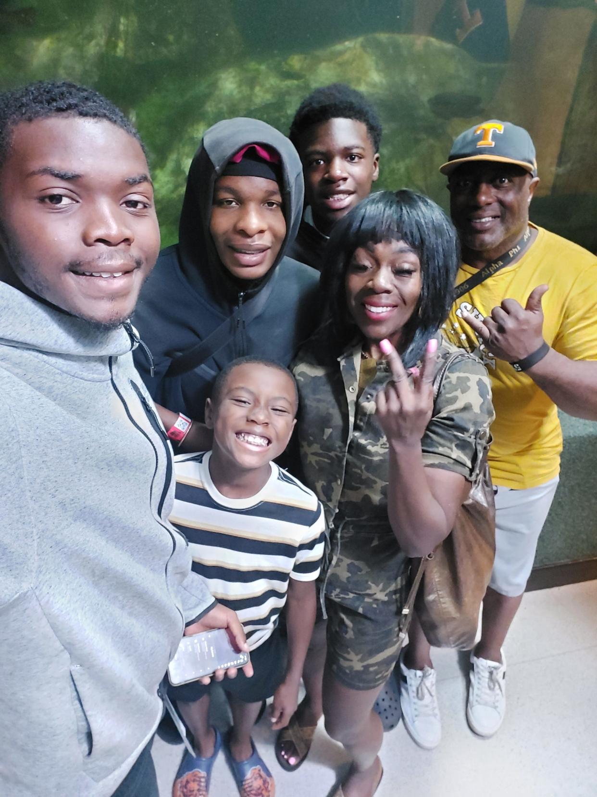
Judging from the image, how far is the black baseball cap at pixel (x=492, y=147) from the spot at (x=464, y=597), in feet?
Best guess: 3.1ft.

From the camera, how far is the brown leather handbag, in feet?
About 3.6ft.

Let me check the distance from the white sneaker at pixel (x=420, y=706) to the brown leather handbag at pixel (x=460, y=556). Answer in feet.
Somewhere around 2.2ft.

